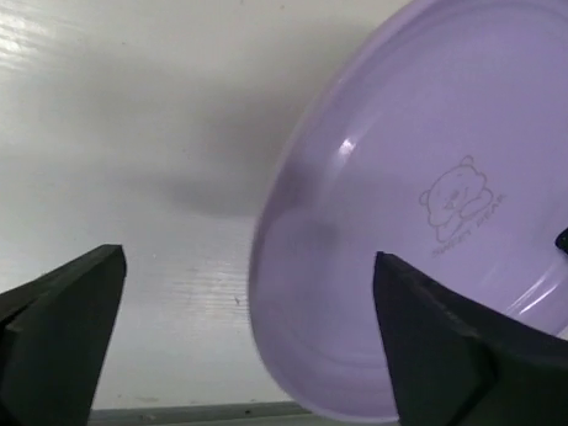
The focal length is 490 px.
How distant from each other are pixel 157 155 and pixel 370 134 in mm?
140

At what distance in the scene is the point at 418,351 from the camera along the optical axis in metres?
0.107

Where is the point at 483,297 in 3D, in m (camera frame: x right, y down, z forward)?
(0.096, 0.041, 0.236)

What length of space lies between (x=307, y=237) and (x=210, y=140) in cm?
12.6

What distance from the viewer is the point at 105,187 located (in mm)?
257

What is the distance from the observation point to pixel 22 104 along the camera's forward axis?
0.229 m

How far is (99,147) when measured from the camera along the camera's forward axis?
251mm

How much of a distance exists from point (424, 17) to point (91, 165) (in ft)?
0.600

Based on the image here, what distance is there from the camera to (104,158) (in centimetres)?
25.3

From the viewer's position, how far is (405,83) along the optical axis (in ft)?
0.531

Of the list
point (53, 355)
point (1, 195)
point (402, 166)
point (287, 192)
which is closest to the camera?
point (53, 355)

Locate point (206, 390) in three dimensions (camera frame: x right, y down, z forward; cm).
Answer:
(-5.2, 11.8, 32.1)

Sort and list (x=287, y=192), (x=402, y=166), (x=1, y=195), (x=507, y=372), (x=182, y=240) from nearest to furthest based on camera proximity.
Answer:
(x=507, y=372)
(x=287, y=192)
(x=402, y=166)
(x=1, y=195)
(x=182, y=240)

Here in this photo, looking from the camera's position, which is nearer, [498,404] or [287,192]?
[498,404]

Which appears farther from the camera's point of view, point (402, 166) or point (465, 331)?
point (402, 166)

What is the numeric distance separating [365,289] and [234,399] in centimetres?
17.7

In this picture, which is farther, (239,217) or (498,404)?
(239,217)

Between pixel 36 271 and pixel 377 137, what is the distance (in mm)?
193

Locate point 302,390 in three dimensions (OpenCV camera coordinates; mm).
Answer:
(7, 68, 186)

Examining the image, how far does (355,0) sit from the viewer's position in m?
0.294

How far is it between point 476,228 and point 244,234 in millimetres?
139

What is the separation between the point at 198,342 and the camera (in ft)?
1.010

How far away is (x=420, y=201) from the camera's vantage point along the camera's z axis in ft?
0.640
